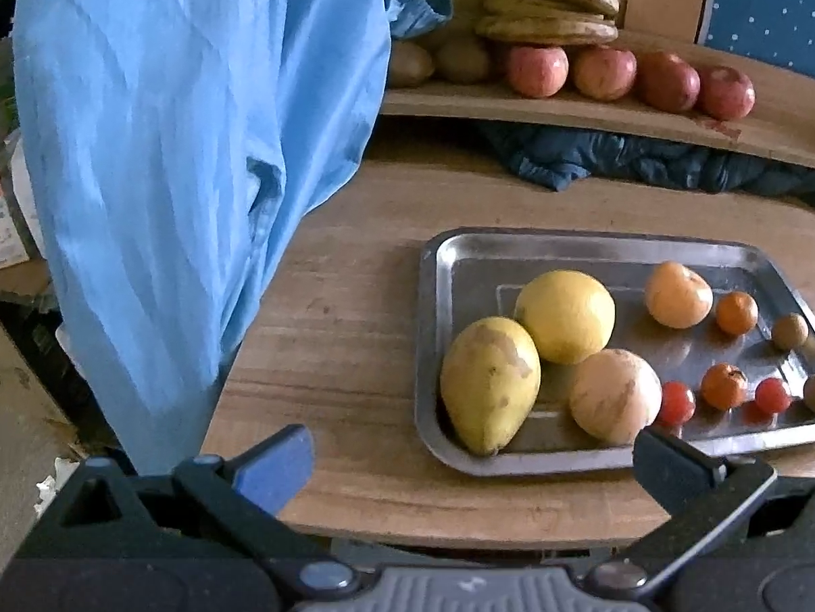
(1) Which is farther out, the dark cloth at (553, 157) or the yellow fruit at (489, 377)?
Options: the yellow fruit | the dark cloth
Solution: the dark cloth
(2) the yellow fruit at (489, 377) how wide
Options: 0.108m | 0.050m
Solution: 0.050m
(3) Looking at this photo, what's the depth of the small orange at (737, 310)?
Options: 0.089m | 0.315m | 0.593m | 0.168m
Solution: 0.315m
